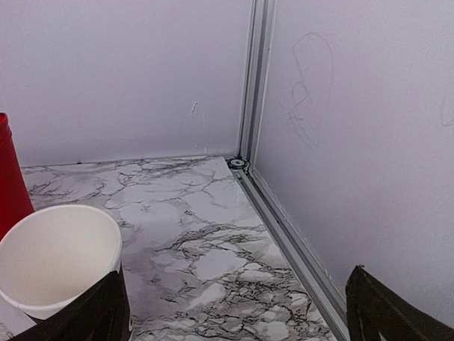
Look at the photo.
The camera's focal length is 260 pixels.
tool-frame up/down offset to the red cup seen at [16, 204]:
4.2 cm down.
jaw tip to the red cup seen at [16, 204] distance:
25.1 cm.
